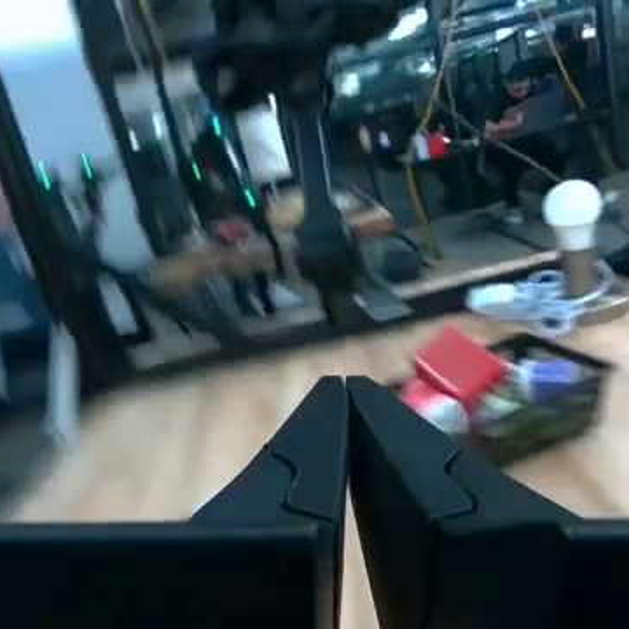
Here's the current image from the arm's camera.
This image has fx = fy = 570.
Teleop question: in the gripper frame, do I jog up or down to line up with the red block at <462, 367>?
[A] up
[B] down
B
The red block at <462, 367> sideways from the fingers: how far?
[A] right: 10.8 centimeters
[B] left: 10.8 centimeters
A
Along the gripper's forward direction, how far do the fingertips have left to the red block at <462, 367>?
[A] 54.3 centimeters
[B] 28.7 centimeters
B
